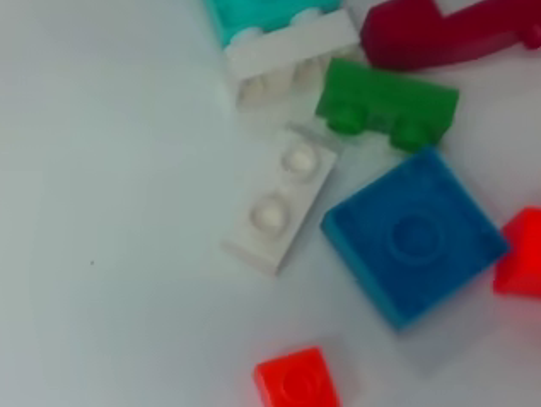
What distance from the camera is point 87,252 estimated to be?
0.248 m

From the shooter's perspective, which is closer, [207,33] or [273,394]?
[273,394]

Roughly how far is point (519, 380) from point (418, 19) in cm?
9.1

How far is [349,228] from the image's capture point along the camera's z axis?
0.245m

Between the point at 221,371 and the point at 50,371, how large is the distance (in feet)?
0.132

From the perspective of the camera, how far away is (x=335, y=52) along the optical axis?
25.8 centimetres

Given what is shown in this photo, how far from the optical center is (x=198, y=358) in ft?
0.795

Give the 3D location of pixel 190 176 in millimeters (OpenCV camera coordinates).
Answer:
(-20, -7, 257)

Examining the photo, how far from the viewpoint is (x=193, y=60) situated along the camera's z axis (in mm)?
268

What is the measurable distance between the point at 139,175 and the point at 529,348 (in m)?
0.103

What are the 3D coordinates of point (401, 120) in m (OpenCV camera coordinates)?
(0.032, -0.020, 0.255)

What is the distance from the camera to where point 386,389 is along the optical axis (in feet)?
0.803

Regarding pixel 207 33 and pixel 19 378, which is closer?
pixel 19 378

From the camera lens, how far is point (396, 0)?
26.3 centimetres

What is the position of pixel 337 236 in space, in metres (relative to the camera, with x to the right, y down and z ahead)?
(0.016, 0.008, 0.245)

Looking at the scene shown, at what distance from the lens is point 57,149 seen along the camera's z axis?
0.840 feet

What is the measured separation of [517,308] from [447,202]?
3.1 centimetres

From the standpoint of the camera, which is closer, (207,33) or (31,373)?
(31,373)

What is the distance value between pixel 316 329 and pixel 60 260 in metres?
0.064

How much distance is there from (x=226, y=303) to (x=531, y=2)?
107 millimetres

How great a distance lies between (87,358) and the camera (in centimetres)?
23.9
